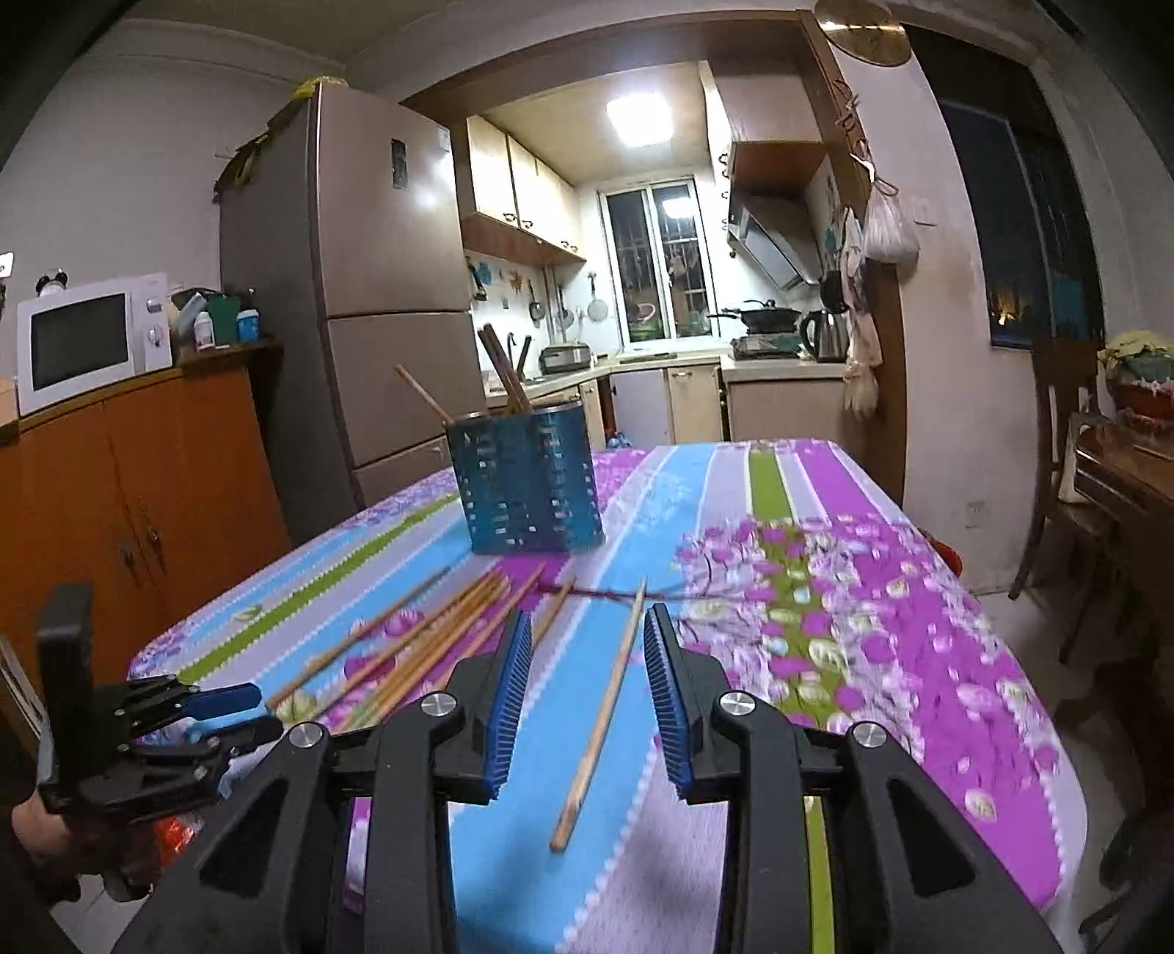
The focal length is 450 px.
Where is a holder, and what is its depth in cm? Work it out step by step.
Pixel: (525, 481)
Edge pixels: (459, 494), (594, 474)
Apparent span = √((594 - 459)² + (494 - 474)²) = 136 px
Physical span ≈ 13.9 cm
Distance from the camera = focal length × physical span / apparent span = 450 × 13.9 / 136 = 46.0 cm
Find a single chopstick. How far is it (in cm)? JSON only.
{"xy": [599, 723], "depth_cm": 21.6}
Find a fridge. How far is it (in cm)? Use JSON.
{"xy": [367, 294], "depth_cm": 90.9}
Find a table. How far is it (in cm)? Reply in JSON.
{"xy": [918, 661], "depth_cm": 20.0}
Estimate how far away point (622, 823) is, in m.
0.157
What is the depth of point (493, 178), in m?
1.821
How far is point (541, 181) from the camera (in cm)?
237.3
